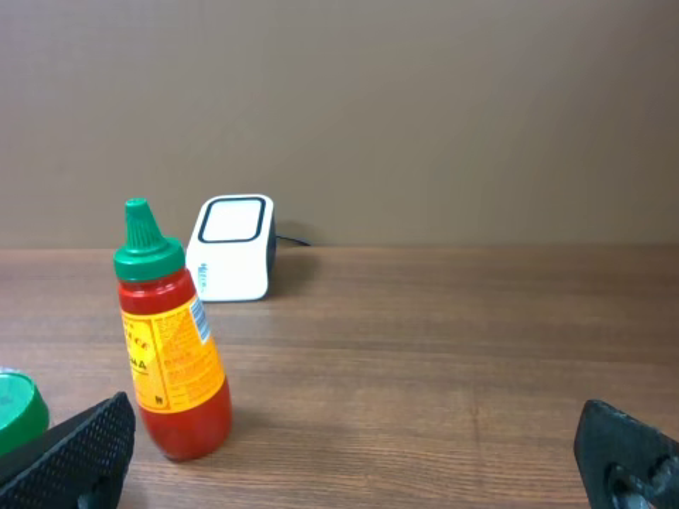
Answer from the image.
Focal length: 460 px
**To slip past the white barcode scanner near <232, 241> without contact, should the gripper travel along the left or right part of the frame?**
right

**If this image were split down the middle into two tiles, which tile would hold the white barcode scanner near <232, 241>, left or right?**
left

